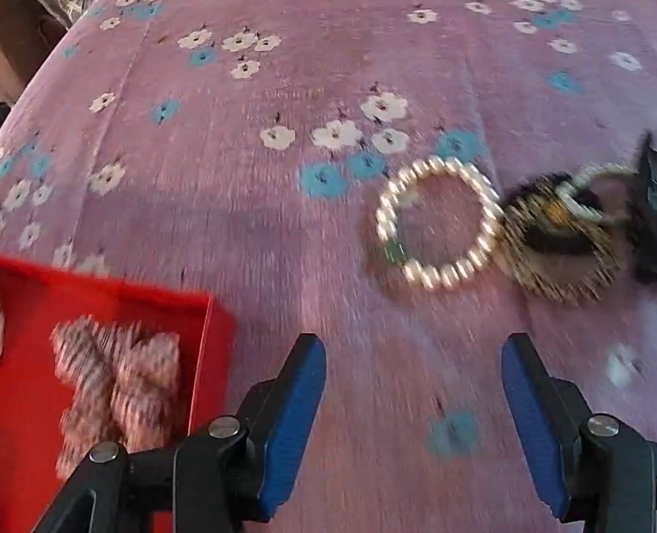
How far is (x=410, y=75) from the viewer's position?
251mm

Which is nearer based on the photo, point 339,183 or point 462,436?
point 462,436

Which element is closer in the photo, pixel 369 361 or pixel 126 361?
pixel 126 361

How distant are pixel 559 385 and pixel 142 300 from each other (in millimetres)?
171

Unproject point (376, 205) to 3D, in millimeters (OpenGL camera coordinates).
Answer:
(25, 31, -217)

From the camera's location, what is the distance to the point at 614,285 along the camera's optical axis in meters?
0.18

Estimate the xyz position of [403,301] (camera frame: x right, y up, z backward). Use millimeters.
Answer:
(34, -16, -196)

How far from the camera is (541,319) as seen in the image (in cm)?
18.4

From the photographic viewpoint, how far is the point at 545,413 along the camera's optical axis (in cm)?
7.8

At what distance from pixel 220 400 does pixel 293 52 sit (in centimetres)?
22.5

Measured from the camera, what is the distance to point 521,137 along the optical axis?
0.734 ft

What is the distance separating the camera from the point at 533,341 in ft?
0.59

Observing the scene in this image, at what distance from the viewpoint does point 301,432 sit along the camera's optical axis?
9.8 centimetres

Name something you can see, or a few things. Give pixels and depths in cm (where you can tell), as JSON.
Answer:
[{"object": "red tray", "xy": [28, 287]}, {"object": "pearl bracelet", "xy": [438, 225]}, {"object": "dark beaded scrunchie", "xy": [557, 248], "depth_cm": 19.4}]

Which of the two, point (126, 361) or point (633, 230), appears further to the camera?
point (633, 230)

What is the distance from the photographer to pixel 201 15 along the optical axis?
0.993 ft

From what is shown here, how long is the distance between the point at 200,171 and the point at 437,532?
0.22m

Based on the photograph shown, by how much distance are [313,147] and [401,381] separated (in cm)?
13.5
